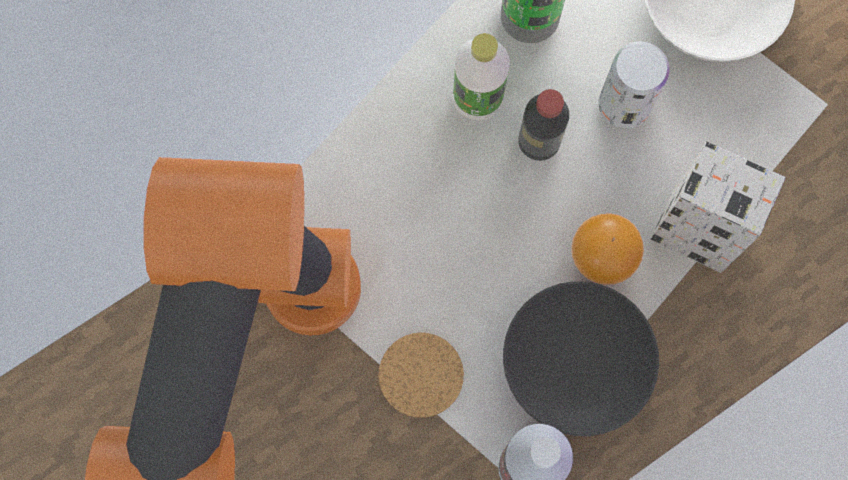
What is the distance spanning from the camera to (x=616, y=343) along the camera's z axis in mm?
1454

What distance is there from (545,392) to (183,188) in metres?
0.73

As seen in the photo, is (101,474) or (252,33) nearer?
(101,474)

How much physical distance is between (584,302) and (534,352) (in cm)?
8.3

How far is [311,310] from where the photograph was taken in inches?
56.42

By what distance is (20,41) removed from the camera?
8.375ft

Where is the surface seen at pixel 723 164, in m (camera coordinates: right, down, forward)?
(0.323, -0.081, 1.330)

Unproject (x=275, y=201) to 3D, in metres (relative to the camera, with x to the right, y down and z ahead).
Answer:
(-0.096, -0.025, 0.802)

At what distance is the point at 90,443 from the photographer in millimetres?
1429

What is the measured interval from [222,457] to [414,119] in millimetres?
707

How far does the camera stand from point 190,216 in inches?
31.46

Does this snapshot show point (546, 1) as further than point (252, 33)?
No

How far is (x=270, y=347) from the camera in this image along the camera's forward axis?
57.43 inches

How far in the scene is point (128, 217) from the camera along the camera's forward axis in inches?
96.76

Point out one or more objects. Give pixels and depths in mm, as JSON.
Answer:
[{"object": "bottle", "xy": [536, 455], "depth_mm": 1228}]

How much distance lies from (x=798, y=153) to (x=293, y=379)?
67.6 centimetres

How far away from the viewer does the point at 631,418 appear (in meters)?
1.40

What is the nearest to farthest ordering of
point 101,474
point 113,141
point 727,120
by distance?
point 101,474
point 727,120
point 113,141
